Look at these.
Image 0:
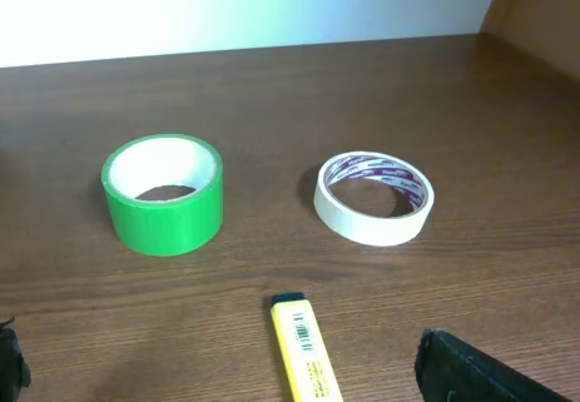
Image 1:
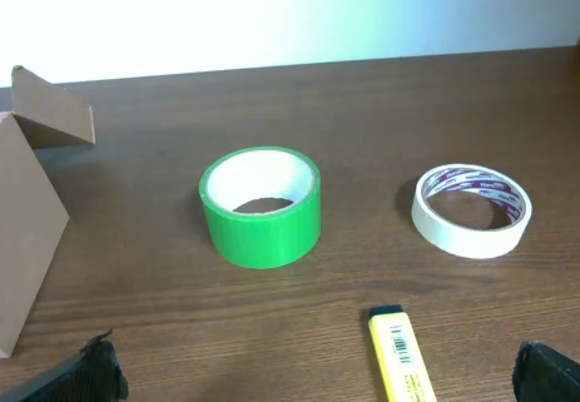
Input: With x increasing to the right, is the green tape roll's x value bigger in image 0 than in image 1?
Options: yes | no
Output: no
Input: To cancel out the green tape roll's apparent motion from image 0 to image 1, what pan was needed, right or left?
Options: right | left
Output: right
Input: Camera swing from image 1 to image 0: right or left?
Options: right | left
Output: right
